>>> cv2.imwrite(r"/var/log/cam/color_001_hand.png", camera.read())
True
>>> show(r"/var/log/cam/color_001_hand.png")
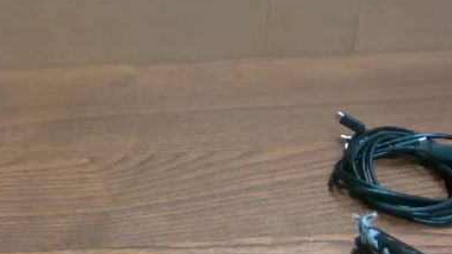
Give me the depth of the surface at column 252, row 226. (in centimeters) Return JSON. {"answer_cm": 32.3}
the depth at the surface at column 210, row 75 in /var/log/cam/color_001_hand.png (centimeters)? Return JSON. {"answer_cm": 57.1}
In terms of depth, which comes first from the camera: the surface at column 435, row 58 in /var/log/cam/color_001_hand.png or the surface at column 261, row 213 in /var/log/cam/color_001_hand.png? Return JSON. {"answer": "surface at column 261, row 213 in /var/log/cam/color_001_hand.png"}
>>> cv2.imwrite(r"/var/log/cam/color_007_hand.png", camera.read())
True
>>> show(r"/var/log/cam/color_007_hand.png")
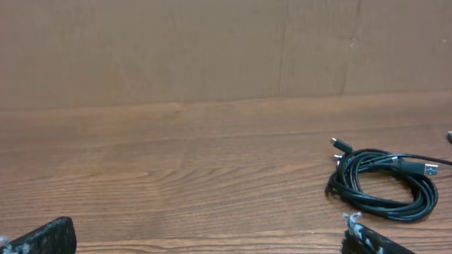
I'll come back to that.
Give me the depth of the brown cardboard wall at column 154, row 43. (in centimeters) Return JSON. {"answer_cm": 56.5}
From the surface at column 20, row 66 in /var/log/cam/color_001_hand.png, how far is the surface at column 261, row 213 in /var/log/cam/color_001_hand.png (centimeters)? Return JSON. {"answer_cm": 48.3}
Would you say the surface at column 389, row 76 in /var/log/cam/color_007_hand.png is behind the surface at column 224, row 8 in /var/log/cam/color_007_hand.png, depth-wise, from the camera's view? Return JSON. {"answer": true}
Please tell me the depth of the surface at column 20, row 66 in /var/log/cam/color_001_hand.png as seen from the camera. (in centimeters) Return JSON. {"answer_cm": 58.2}
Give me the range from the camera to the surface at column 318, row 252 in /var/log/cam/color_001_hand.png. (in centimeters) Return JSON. {"answer_cm": 30.4}
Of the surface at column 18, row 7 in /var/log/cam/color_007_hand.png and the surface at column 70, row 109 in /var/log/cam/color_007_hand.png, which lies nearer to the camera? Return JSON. {"answer": "surface at column 18, row 7 in /var/log/cam/color_007_hand.png"}
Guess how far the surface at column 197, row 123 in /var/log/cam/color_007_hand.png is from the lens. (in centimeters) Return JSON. {"answer_cm": 52.9}
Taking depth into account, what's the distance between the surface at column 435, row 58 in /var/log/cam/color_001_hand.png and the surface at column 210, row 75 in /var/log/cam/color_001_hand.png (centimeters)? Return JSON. {"answer_cm": 36.5}
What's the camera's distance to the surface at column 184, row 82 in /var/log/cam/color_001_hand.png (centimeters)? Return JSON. {"answer_cm": 55.1}
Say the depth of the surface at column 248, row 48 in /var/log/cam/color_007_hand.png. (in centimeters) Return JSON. {"answer_cm": 58.4}
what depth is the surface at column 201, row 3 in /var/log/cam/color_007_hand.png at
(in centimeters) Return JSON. {"answer_cm": 53.7}
